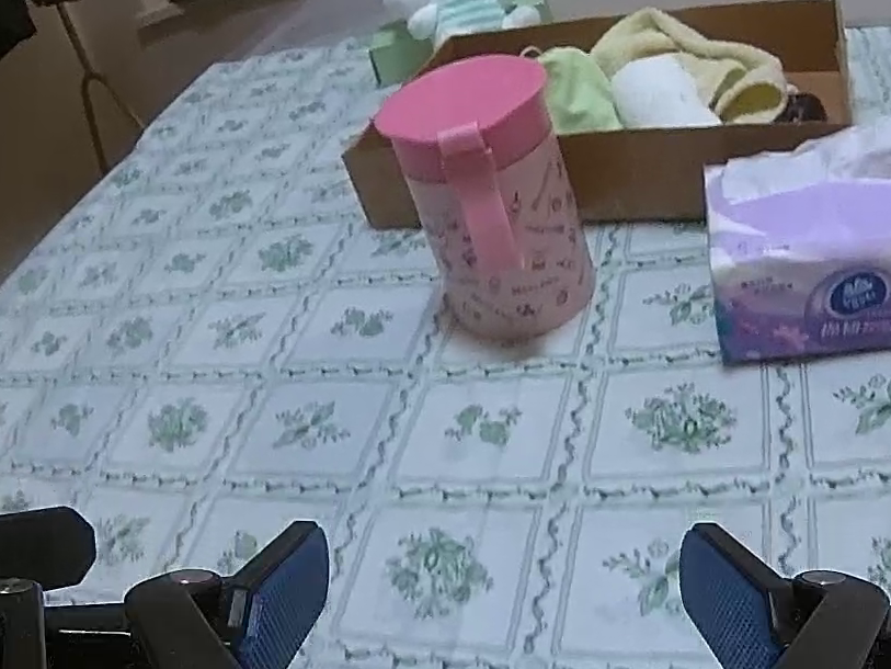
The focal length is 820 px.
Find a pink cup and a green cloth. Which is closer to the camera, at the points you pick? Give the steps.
Pink cup: pixel (472, 139), depth ≈ 37.6 cm
Green cloth: pixel (575, 95), depth ≈ 55.8 cm
Comparison: 37.6 < 55.8
Closer: pink cup
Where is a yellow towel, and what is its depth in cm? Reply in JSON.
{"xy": [740, 80], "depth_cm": 53.7}
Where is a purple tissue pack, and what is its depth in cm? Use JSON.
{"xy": [868, 263], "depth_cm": 34.1}
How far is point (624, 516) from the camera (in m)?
0.347
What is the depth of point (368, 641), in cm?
33.2
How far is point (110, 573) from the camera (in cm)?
39.8
